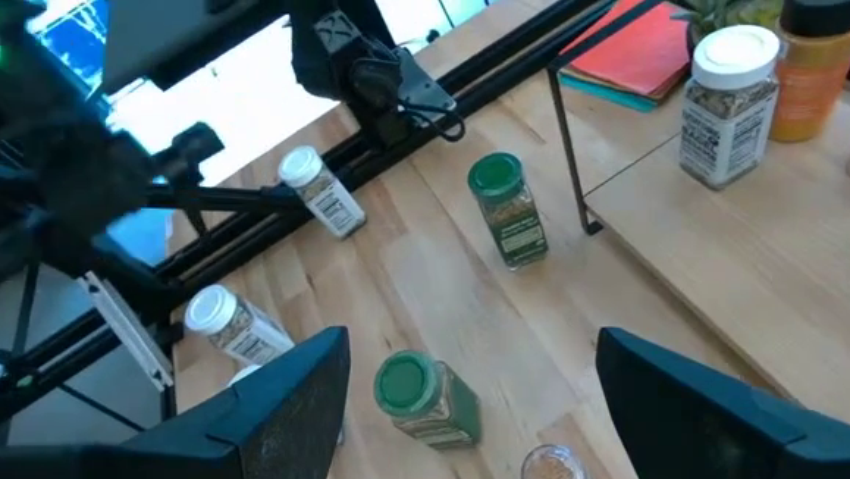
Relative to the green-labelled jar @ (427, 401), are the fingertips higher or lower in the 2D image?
higher
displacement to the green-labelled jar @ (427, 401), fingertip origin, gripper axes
left: 0.5 in, then down: 5.0 in, then forward: 6.0 in
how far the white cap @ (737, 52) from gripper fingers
around 11.6 in
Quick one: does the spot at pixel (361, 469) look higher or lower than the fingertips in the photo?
lower
